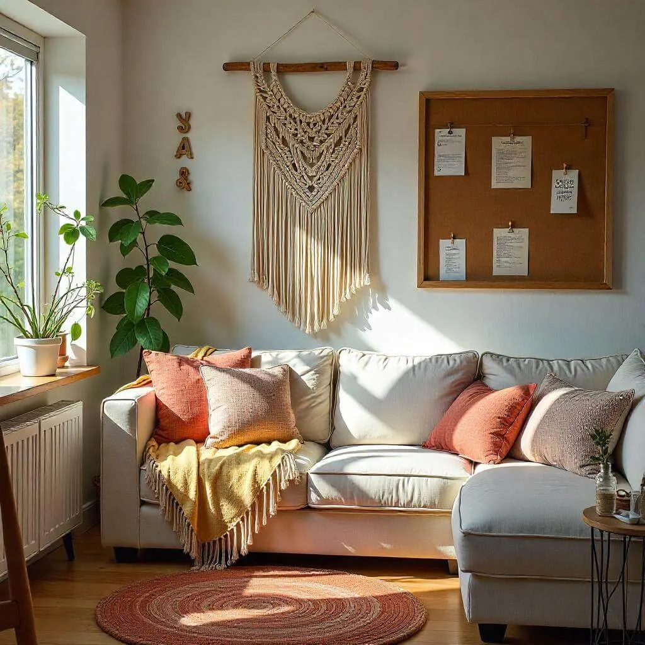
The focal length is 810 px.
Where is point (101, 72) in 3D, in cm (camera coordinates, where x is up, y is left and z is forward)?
(123, 109, 401)

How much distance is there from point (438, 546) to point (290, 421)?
0.84 m

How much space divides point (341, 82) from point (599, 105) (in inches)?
50.1

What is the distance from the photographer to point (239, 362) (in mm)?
3783

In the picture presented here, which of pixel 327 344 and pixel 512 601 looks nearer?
pixel 512 601

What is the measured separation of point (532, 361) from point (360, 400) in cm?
82

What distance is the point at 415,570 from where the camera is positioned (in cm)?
336

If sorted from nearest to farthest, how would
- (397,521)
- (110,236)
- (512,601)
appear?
(512,601)
(397,521)
(110,236)

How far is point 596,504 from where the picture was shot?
8.19ft

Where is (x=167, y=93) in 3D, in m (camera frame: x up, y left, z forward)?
(1.19, 0.81, 4.24)

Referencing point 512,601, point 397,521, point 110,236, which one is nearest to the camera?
point 512,601

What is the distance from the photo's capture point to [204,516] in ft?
10.8

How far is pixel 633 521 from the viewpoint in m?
2.38

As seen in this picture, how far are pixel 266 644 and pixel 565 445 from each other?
4.42ft

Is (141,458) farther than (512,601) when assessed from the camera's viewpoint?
Yes

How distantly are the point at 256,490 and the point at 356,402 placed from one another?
0.75 m

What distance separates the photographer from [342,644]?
2633 mm

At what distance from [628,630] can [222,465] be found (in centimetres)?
161

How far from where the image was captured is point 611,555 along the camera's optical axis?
2.58 m

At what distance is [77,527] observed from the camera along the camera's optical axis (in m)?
3.75

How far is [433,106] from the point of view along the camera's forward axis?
4.04m

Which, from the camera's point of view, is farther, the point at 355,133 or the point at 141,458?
the point at 355,133

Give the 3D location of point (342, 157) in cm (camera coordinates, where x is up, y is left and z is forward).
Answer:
(83, -10, 409)
